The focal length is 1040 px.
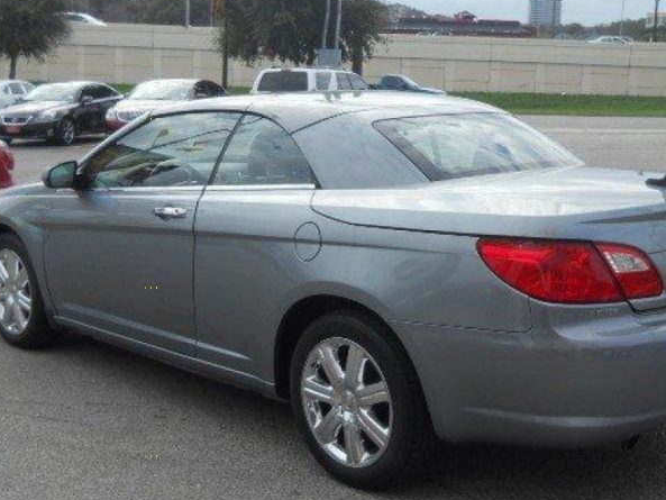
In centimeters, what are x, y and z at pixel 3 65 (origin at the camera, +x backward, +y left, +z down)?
(-5805, 1819, -1019)

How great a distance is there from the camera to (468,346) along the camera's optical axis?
12.2 feet

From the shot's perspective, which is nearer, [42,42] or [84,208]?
[84,208]

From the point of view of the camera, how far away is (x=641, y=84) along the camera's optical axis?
56404mm

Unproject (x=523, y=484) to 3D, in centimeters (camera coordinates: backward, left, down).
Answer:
(-425, -78, 96)

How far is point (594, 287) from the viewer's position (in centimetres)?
362

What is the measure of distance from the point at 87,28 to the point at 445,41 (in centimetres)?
1969

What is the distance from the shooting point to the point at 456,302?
12.3 ft

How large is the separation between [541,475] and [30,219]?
3.33 m

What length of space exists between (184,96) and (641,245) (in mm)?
20110

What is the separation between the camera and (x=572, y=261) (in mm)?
3625

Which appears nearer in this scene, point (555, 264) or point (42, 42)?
point (555, 264)

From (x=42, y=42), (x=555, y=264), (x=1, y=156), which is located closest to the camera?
(x=555, y=264)

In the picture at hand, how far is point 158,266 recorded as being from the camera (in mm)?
5098

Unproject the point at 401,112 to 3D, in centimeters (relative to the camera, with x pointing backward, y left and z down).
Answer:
(-482, -32, -64)

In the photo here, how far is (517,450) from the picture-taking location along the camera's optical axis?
15.3ft

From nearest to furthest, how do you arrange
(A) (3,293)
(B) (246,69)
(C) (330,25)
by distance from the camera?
(A) (3,293) < (C) (330,25) < (B) (246,69)

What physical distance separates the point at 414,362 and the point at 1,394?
2617 millimetres

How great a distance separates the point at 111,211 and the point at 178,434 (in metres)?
1.25

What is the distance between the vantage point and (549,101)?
162 ft

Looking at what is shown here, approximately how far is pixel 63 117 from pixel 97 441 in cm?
1956

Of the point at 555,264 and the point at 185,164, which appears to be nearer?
the point at 555,264

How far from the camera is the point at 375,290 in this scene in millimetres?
3961
